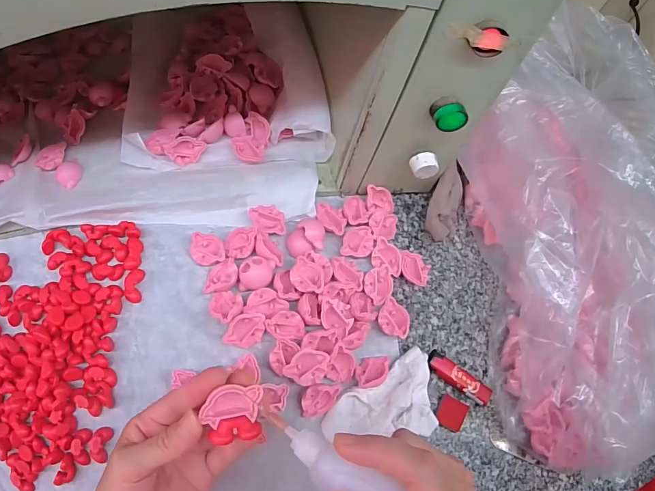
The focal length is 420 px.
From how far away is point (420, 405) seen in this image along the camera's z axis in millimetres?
344

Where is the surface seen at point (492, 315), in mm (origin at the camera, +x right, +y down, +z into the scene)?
(174, 65, 411)

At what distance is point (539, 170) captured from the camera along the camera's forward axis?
12.20 inches

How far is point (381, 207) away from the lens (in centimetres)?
42.1

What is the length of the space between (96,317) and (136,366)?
56 mm

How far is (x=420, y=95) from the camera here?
0.986 ft

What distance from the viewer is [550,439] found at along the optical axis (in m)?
0.36

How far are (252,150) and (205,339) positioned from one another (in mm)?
185

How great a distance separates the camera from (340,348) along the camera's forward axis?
1.110ft

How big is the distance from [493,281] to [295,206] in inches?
8.78

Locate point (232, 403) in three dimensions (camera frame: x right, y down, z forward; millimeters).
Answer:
(-52, 89, 219)

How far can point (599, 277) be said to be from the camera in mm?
429

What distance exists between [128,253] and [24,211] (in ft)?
0.37

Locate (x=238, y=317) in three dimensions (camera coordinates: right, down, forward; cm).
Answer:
(-7.4, 5.9, 33.7)

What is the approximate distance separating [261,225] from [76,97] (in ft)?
0.87

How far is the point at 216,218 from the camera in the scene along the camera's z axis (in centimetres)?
38.1

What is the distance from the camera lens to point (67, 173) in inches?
13.80

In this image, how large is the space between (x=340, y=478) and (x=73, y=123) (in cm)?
41.1
